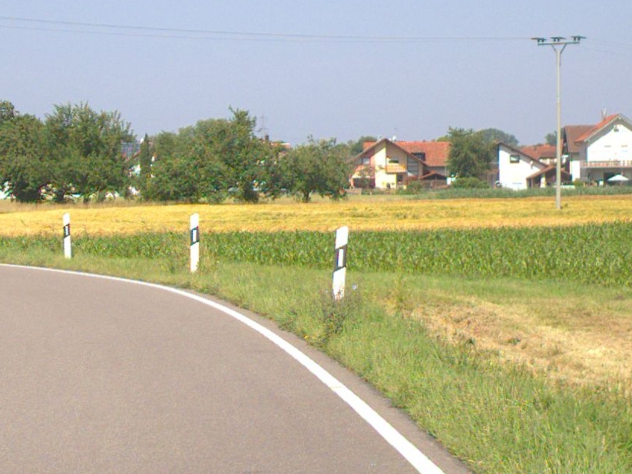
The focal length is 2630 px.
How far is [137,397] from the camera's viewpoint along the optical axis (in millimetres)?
19295

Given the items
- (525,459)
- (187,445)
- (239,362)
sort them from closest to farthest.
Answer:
(525,459), (187,445), (239,362)

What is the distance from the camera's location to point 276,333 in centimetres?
2666

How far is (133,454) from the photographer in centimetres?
1514

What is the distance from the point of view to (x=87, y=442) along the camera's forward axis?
52.0 feet

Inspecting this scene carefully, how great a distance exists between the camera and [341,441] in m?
15.5

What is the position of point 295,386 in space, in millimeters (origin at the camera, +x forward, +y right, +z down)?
(19569, -152, 1105)

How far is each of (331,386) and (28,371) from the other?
161 inches

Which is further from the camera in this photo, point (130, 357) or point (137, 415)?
point (130, 357)

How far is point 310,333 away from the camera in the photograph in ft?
86.0

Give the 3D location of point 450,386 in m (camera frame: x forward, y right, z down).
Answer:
(17.41, 0.88, 0.98)

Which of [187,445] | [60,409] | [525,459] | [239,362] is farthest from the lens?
[239,362]

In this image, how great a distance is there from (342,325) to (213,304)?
7.82 m

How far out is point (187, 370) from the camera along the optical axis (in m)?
21.8

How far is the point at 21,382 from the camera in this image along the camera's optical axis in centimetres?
2158

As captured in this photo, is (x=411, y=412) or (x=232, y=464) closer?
(x=232, y=464)

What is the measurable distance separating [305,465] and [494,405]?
5.62 ft

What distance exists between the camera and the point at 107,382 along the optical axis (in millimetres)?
20792

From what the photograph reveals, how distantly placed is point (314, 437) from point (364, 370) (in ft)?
17.4

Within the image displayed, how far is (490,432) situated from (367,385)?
15.9 ft

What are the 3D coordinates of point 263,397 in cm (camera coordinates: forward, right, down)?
(1888, -38, 114)

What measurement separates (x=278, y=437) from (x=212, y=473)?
1.93 meters
